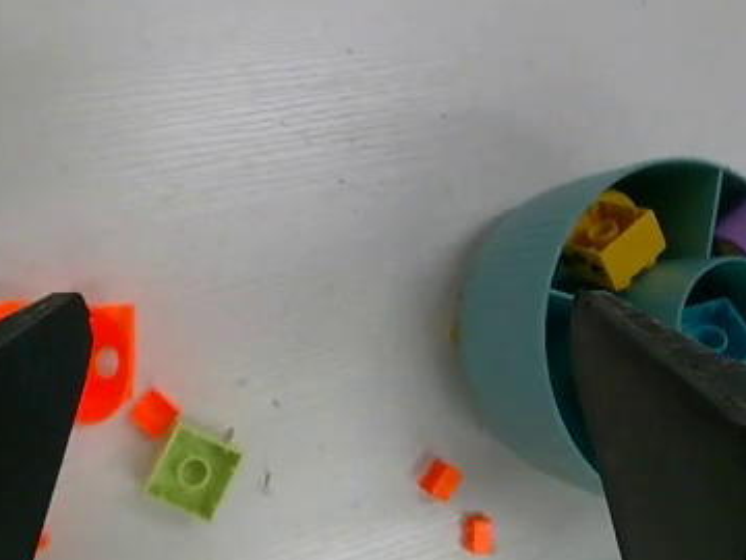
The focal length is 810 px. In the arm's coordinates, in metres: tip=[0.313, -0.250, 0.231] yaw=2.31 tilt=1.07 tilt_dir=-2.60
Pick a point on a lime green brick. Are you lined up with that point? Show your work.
Lime green brick: at (191, 478)
Where the gripper would land if lowered straight down: (177, 326)
Error right in the picture ≈ 0.005 m
Error up in the picture ≈ -0.063 m
Picture right, in the arm's axes = (cos(yaw), sin(yaw)) = (cos(2.31), sin(2.31)) = (-0.674, 0.739)
Picture up, in the arm's axes = (-sin(yaw), cos(yaw)) = (-0.739, -0.674)
Move = error right * picture right + error up * picture up = 0.005 * (-0.674, 0.739) + (-0.063) * (-0.739, -0.674) = (0.043, 0.046) m
Goal = tip + move = (0.313, -0.250) + (0.043, 0.046) = (0.356, -0.204) m
Distance to move = sqrt(0.043^2 + 0.046^2) = 0.063 m
Lined up (within 0.02 m)? 0.063 >= 0.02, so no
